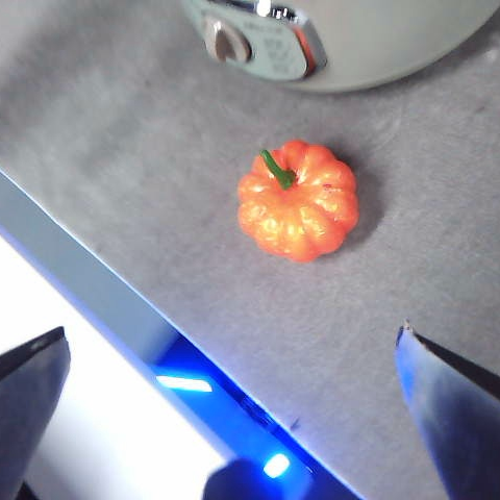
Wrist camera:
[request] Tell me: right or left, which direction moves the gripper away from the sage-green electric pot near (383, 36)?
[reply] left
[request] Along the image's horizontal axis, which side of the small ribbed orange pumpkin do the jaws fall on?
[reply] left
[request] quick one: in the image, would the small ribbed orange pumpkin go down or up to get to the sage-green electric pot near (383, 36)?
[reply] up
